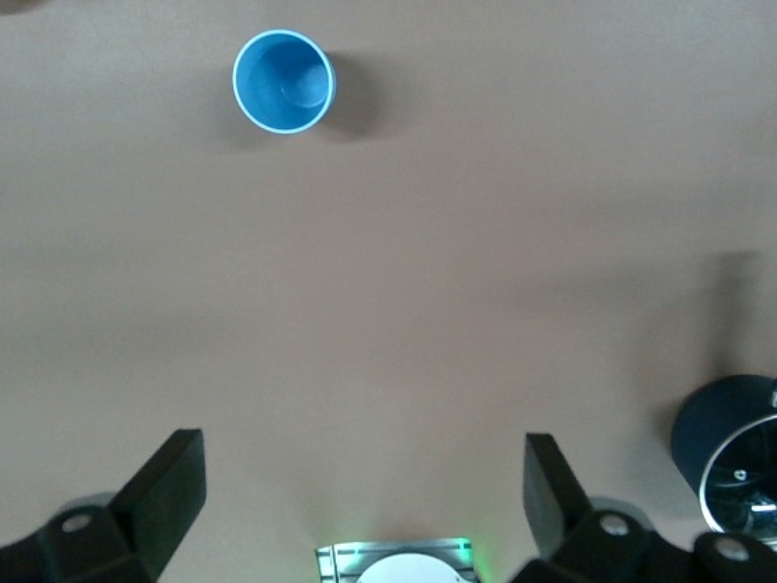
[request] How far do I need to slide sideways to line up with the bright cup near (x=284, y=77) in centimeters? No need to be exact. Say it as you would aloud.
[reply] Ten centimetres left.
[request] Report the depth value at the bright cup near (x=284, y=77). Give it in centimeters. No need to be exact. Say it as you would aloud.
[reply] Fifty-two centimetres.
